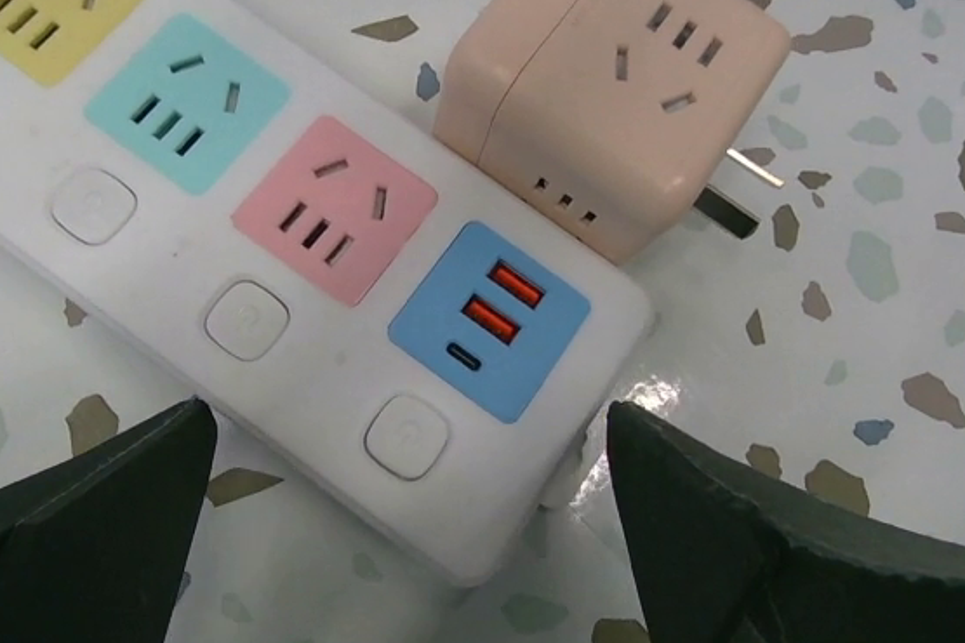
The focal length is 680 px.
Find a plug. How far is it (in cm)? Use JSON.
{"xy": [602, 87], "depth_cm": 13.2}
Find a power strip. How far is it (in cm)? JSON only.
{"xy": [336, 278], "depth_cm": 14.6}
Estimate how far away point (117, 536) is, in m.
0.103
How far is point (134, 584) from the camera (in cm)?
10.9
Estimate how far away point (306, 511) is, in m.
0.163
